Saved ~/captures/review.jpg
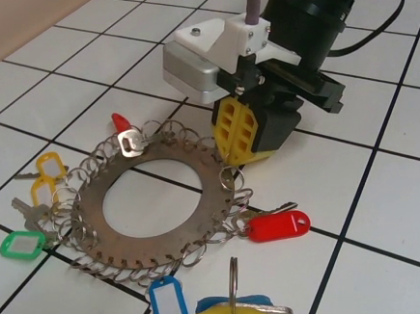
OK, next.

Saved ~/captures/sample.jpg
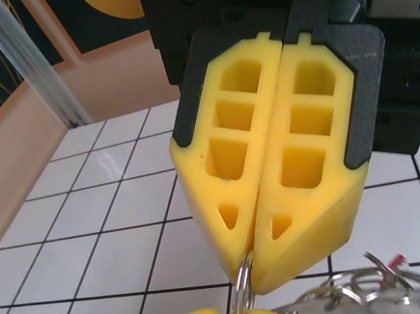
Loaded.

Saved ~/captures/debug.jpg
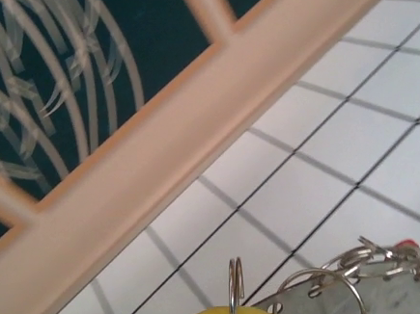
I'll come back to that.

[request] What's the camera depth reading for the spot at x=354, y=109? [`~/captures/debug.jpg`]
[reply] I'd estimate 470 mm.
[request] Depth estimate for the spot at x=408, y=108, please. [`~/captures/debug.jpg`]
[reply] It's about 427 mm away.
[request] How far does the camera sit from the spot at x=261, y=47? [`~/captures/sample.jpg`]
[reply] Its depth is about 108 mm.
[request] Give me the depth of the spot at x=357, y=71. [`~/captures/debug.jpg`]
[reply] Roughly 512 mm from the viewpoint.
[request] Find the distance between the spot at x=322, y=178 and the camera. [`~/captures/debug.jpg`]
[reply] That's 424 mm.
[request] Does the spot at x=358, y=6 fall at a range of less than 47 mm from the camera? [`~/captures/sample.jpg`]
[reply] no
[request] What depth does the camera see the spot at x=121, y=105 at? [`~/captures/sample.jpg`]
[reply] The spot at x=121, y=105 sits about 843 mm away.
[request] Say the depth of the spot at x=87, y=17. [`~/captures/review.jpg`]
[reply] 606 mm or so.
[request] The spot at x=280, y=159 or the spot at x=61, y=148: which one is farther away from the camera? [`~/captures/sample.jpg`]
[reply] The farther one is the spot at x=61, y=148.
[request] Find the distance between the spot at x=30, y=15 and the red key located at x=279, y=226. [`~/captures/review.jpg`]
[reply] ~538 mm
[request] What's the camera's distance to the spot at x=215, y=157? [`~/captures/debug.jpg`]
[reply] Somewhere near 547 mm.
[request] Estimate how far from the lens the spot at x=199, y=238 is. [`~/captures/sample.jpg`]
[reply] The spot at x=199, y=238 sits about 442 mm away.
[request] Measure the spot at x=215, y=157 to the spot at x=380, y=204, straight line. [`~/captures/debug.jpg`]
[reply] About 246 mm.
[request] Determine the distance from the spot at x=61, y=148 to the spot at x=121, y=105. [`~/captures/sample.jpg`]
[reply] I'd say 161 mm.
